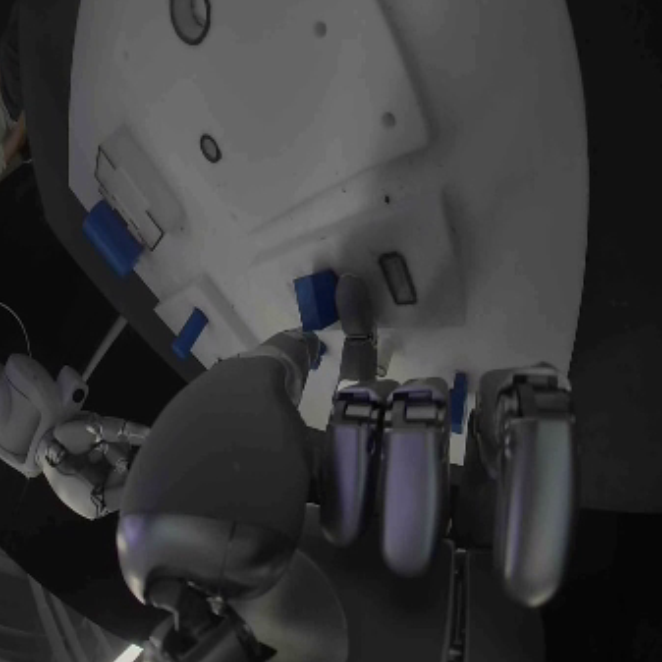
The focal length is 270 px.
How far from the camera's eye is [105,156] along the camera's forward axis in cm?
12.1

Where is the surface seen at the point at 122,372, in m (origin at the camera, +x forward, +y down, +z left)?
(1.205, 0.166, 1.152)

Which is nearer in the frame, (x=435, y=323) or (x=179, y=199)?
(x=435, y=323)

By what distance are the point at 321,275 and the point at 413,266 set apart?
0.044 m

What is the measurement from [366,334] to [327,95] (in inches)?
3.38

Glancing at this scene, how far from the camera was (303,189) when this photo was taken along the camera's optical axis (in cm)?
10.8

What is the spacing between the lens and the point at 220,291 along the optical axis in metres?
0.215

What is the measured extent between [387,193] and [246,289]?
0.128 meters

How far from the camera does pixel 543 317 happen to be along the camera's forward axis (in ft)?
0.332

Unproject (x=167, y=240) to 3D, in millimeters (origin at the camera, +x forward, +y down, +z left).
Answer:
(198, -64, 137)

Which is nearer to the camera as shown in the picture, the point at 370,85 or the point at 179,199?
the point at 370,85

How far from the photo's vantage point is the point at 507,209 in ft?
0.273

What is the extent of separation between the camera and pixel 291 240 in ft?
0.464

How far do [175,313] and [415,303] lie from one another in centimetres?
25.1

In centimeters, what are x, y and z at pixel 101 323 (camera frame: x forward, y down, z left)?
(105.1, -5.3, 115.6)

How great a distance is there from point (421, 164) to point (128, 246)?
25.0 centimetres

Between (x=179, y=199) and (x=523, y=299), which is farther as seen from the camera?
(x=179, y=199)

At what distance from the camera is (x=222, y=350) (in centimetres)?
26.7

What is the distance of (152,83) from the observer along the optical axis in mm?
93

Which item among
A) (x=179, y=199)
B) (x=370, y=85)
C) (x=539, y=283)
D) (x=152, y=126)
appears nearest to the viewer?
(x=370, y=85)

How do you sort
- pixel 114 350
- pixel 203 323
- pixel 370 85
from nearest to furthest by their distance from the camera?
1. pixel 370 85
2. pixel 203 323
3. pixel 114 350

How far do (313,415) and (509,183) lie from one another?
287mm

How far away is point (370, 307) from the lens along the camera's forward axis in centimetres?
13.1
